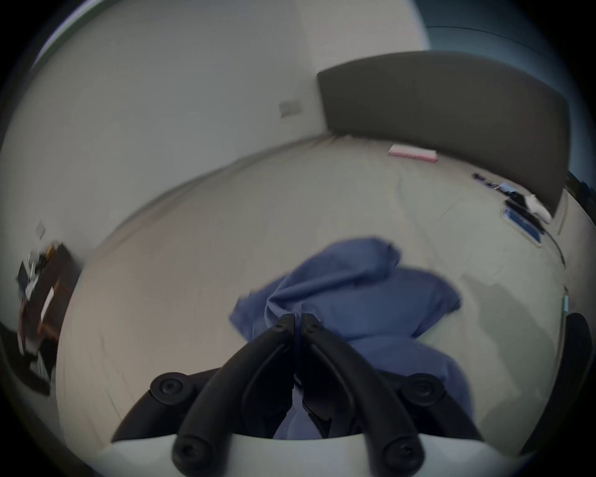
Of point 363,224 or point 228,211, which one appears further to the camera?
point 228,211

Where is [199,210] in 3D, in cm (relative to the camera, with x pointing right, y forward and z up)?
(-34.6, 55.1, 10.1)

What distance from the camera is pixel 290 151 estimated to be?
888mm

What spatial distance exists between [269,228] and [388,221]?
0.25m

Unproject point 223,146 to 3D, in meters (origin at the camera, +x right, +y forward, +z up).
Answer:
(-0.463, 0.928, 0.574)

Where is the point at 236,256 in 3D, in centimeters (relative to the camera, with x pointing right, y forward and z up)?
(-12.0, 33.0, -3.3)

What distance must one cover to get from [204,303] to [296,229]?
224 mm

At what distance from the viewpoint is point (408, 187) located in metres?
0.41

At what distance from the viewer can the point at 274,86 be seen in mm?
862

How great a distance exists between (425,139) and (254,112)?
989 millimetres

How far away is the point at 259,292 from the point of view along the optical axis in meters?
0.24

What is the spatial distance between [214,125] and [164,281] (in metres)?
0.95

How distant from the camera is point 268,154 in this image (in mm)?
932

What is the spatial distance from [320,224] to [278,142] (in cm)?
99.3

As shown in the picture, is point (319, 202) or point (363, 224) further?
point (319, 202)

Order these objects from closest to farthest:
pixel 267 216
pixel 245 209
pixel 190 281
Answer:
pixel 190 281, pixel 267 216, pixel 245 209

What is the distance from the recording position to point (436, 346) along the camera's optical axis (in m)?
0.14

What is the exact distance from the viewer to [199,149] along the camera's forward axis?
0.86 metres

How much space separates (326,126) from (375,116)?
462 millimetres

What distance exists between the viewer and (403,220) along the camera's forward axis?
12.36 inches

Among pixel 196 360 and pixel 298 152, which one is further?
pixel 298 152

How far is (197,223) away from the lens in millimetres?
481

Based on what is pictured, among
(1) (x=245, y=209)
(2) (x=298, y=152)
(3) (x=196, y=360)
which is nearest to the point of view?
(3) (x=196, y=360)
